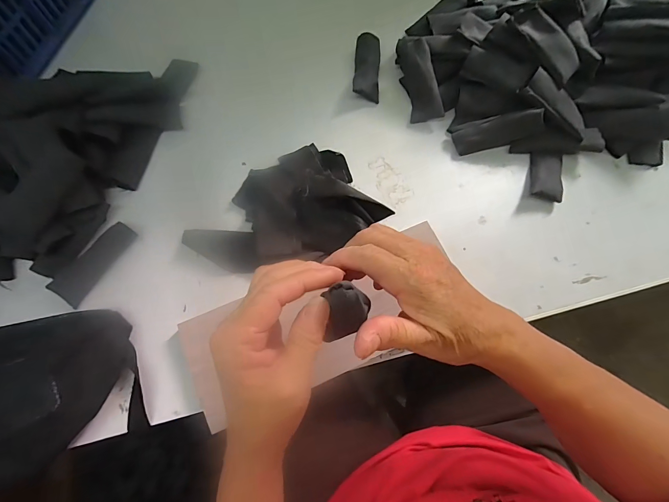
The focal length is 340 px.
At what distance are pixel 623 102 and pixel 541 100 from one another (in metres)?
0.117

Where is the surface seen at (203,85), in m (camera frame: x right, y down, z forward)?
(-0.195, -0.246, 0.501)

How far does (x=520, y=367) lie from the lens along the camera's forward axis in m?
0.223

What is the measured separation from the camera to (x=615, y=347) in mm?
1140

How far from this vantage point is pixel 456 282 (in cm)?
21.8

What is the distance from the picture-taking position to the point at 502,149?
0.462 m

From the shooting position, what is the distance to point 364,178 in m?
0.448

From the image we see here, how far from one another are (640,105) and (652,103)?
12 millimetres

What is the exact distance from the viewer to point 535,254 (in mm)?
417

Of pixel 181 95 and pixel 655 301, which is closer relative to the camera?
pixel 181 95

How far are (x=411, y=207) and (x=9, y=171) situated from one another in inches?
18.55

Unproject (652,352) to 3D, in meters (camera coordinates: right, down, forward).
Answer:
(1.037, 0.331, 1.100)

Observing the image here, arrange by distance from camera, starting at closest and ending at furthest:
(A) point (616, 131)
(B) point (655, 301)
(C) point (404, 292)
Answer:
1. (C) point (404, 292)
2. (A) point (616, 131)
3. (B) point (655, 301)

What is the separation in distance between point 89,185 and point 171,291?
0.160m

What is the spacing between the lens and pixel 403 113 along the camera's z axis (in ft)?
1.578

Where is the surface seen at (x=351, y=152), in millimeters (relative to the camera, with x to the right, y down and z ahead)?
(24, -134, 459)

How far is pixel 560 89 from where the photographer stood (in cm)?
41.2

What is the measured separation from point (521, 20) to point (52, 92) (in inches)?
22.69

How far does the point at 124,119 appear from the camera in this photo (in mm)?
443

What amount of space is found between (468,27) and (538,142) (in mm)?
176

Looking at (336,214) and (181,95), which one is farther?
(181,95)

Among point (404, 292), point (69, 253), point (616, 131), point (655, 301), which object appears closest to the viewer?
point (404, 292)

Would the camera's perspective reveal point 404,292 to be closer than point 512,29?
Yes
